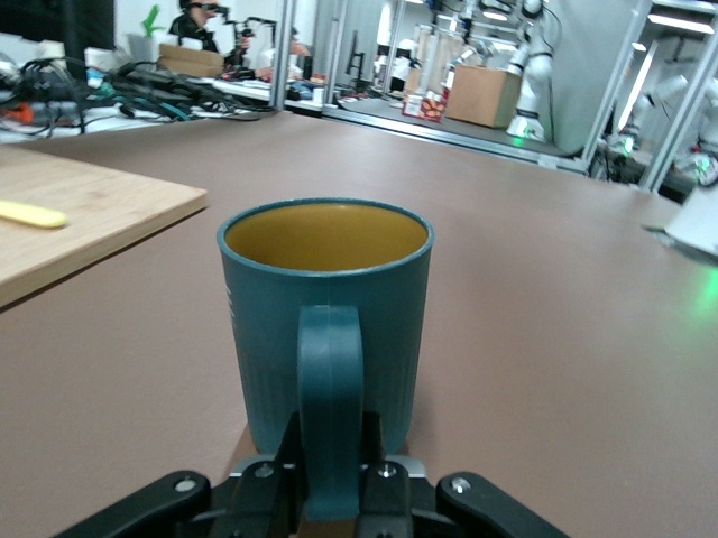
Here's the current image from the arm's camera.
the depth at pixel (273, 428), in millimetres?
162 mm
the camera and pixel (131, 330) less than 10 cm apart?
no
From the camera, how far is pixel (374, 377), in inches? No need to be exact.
6 in
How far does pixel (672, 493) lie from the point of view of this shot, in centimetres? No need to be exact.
21 cm
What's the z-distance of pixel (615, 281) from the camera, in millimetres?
485 mm
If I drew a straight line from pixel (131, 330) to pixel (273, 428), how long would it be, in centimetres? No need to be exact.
13 cm
